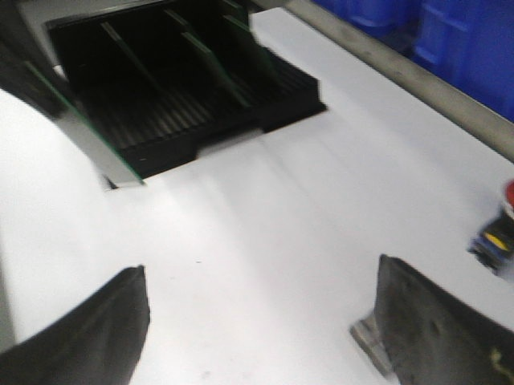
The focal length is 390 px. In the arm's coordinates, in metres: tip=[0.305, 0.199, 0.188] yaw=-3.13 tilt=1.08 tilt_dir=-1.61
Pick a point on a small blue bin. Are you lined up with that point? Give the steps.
Small blue bin: at (464, 44)
Spot straight below the gripper: below the picture
Gap right in the picture ≈ 0.229 m
Gap up in the picture ≈ 0.336 m
Picture right, in the arm's axes = (cos(yaw), sin(yaw)) = (cos(-3.13), sin(-3.13)) = (-1.000, -0.012)
Picture up, in the arm's axes = (-sin(yaw), cos(yaw)) = (0.012, -1.000)
Move = gap right × picture right + gap up × picture up = 0.229 × (-1.000, -0.012) + 0.336 × (0.012, -1.000) = (-0.225, -0.339) m
Goal = tip + move = (0.305, 0.199) + (-0.225, -0.339) = (0.080, -0.140) m
Distance to move = √((-0.225)² + (-0.339)²) = 0.407 m
Lined up (within 0.02 m)? 0.407 ≥ 0.02, so no
